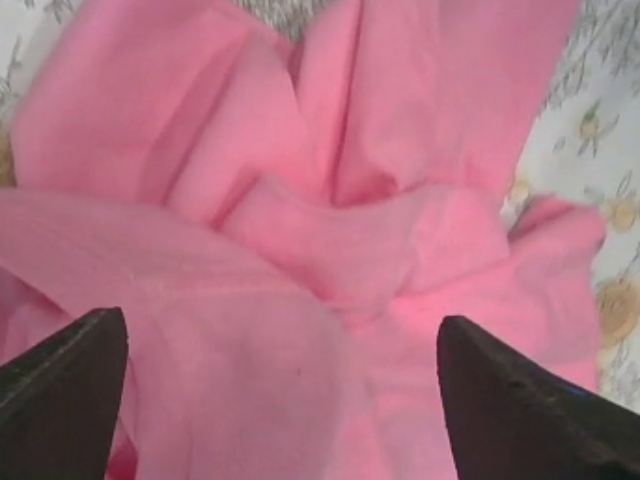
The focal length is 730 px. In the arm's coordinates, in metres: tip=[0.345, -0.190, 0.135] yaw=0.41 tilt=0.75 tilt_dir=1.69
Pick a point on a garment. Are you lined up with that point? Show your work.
Garment: at (282, 204)
Where the gripper would land, going straight down: (240, 285)
Gap right in the image ≈ 0.022 m
Gap up in the image ≈ 0.016 m
Image right, in the arm's axes = (cos(yaw), sin(yaw)) = (cos(0.41), sin(0.41)) = (0.917, 0.399)
Image up, in the arm's axes = (-sin(yaw), cos(yaw)) = (-0.399, 0.917)
Move = gap right × image right + gap up × image up = 0.022 × (0.917, 0.399) + 0.016 × (-0.399, 0.917) = (0.014, 0.023) m
Goal = tip + move = (0.345, -0.190) + (0.014, 0.023) = (0.359, -0.167) m
Length of the move = √(0.014² + 0.023²) = 0.027 m
Lined up (within 0.02 m)? 0.027 ≥ 0.02, so no
